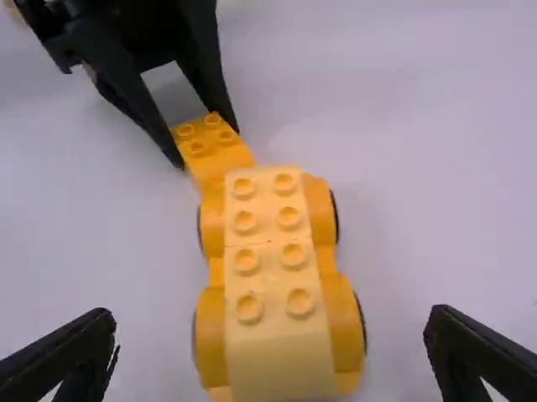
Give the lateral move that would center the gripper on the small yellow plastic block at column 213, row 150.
It's 3.1 cm to the left.

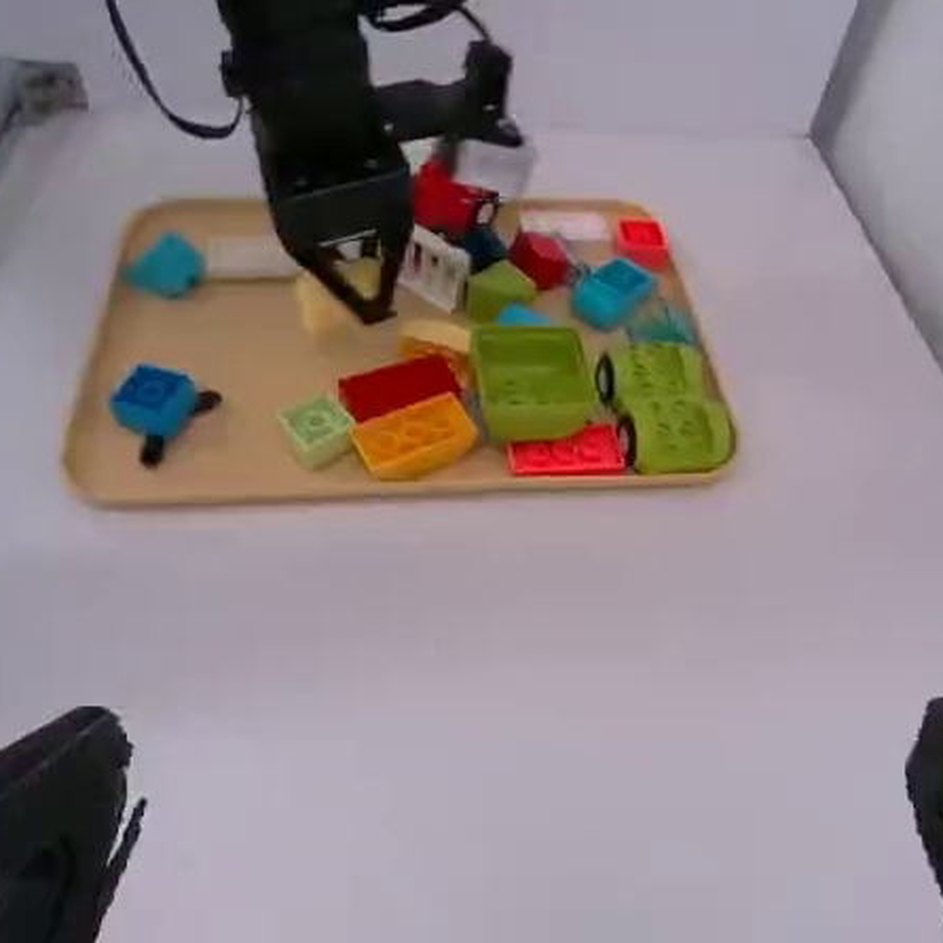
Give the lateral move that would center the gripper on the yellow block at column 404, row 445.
It's 6.4 cm to the left.

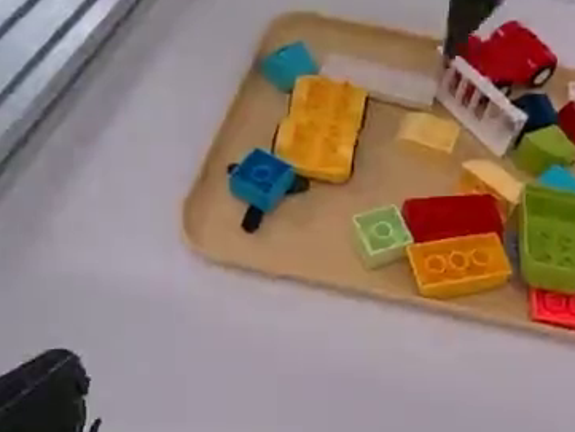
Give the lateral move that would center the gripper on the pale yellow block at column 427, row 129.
It's 3.3 cm to the right.

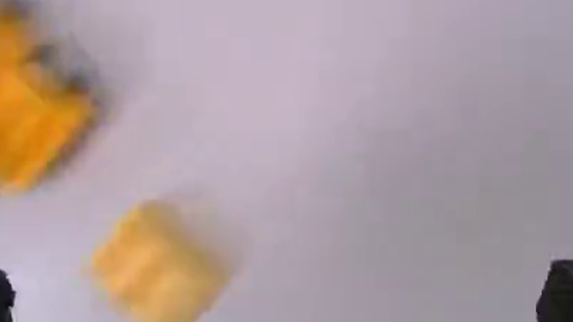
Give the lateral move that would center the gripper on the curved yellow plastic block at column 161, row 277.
It's 4.6 cm to the left.

